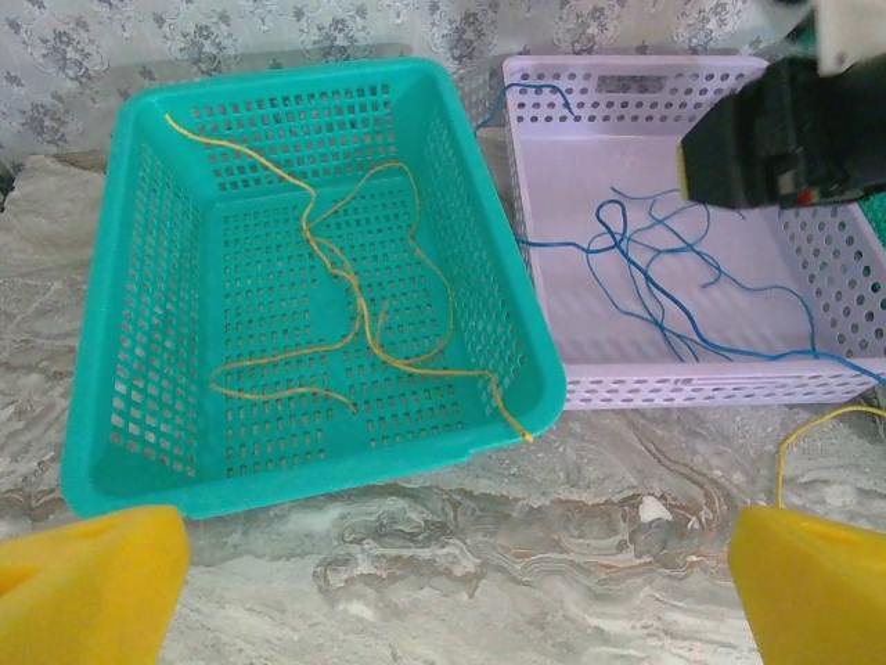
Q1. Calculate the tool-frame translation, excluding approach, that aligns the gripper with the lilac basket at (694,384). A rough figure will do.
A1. Shift 150 mm to the right and 104 mm down.

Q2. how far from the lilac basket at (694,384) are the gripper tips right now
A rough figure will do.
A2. 291 mm, roughly.

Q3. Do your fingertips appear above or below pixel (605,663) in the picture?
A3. The fingertips appear above pixel (605,663) in the picture.

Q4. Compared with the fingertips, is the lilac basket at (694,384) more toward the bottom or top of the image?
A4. The lilac basket at (694,384) is nearer the top of the image than the fingertips.

